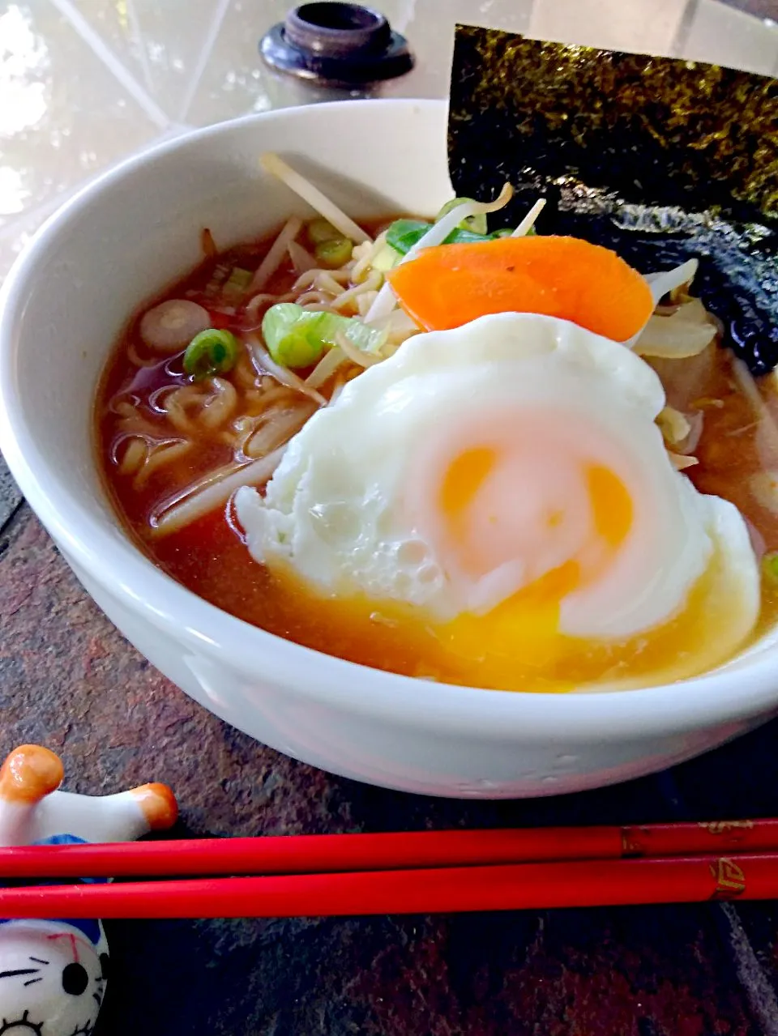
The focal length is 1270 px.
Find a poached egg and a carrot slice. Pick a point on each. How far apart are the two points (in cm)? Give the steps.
Poached egg: pixel (513, 512), depth ~ 22.8 cm
Carrot slice: pixel (523, 284), depth ~ 24.8 cm
Offset across the image ~ 4.5 cm
Depth offset = 24.8 - 22.8 = 2.0 cm
Distance = sqrt(offset across the image**2 + depth offset**2) = sqrt(4.5**2 + 2.0**2) = 4.9 cm
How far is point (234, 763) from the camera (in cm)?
22.9
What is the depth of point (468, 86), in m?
0.293
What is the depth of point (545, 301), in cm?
24.9
